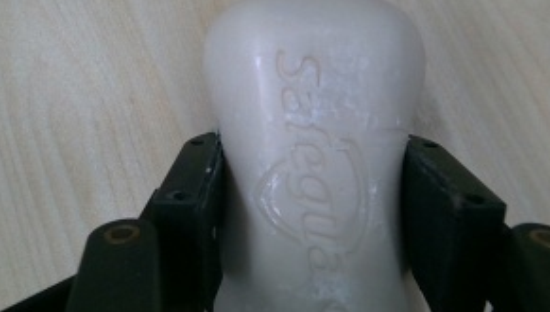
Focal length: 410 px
- greater camera distance (the smooth white moulded soap bar at (312, 180), the spot at pixel (82, 110)): spot at pixel (82, 110)
- the spot at pixel (350, 265) z distance from camera (centimeters): 7
- sensor-to-spot at pixel (27, 123) distance (centimeters): 14
